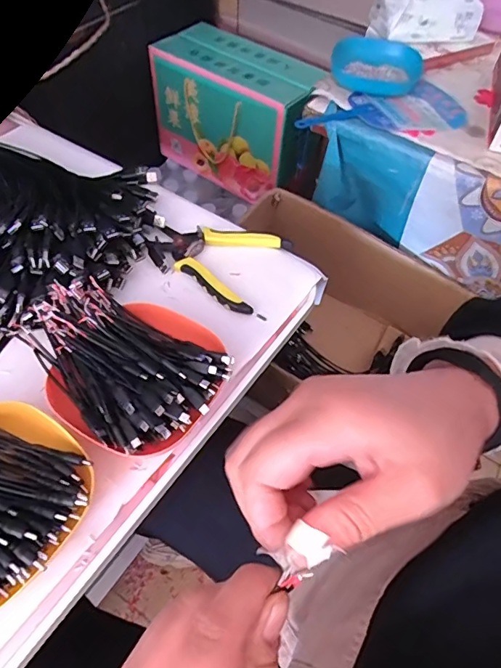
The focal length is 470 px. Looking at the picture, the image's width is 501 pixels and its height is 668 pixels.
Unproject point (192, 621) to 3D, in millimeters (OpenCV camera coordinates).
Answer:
(-21, 106, 174)

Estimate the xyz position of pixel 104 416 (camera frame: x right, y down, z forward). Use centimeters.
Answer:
(-11.5, 6.5, 37.5)

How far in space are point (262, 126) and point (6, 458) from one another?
2.336 feet

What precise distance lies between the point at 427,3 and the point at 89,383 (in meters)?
0.754

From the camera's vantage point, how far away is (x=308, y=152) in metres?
0.851

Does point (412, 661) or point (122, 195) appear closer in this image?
point (412, 661)

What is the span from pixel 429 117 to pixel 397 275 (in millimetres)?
235

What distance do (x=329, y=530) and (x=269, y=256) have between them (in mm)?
378

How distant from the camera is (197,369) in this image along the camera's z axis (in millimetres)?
398

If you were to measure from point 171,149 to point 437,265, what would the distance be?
2.085 feet

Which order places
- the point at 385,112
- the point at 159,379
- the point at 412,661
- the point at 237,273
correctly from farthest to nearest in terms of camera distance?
the point at 385,112, the point at 237,273, the point at 159,379, the point at 412,661

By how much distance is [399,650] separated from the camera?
0.786 feet

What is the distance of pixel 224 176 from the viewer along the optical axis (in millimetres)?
1002

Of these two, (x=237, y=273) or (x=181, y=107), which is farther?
(x=181, y=107)

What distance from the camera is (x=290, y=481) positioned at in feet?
0.628

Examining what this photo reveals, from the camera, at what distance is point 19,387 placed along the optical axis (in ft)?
1.400

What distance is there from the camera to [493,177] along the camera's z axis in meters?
0.608

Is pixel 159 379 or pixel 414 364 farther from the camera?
pixel 159 379

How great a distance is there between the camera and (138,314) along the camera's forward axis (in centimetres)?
45.3

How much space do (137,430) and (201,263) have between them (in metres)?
0.216

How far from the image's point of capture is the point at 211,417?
0.423 metres

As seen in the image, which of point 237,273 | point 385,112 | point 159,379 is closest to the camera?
point 159,379

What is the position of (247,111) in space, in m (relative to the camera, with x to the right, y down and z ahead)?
(-0.006, -0.400, 0.852)
